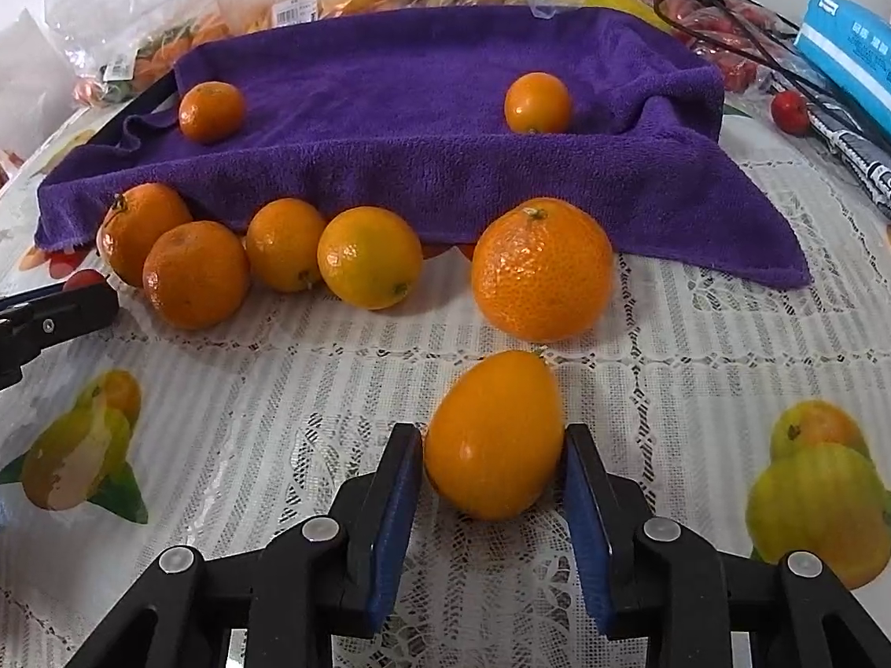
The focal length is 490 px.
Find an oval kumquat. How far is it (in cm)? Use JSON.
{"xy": [494, 434], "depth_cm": 10.1}
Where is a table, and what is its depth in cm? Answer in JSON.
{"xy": [244, 410], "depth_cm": 13.5}
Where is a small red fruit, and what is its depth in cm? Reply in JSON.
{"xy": [791, 111], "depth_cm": 23.3}
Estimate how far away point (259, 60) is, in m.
0.306
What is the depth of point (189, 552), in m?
0.062
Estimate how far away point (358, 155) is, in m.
0.160
